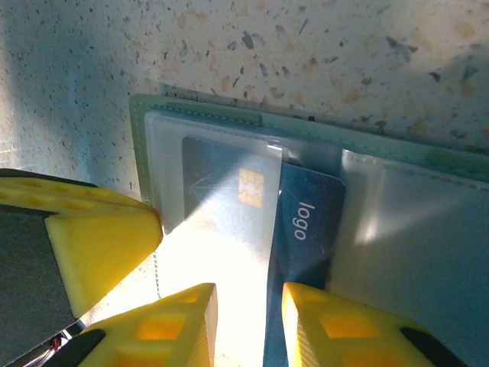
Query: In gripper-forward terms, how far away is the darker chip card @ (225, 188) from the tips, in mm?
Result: 22 mm
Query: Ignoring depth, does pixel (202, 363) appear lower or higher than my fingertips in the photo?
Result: Lower
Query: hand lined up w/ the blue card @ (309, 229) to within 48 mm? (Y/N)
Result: Y
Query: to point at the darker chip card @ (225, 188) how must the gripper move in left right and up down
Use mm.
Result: Left 8 mm, up 27 mm
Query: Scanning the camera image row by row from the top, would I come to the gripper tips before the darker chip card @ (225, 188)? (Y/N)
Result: N
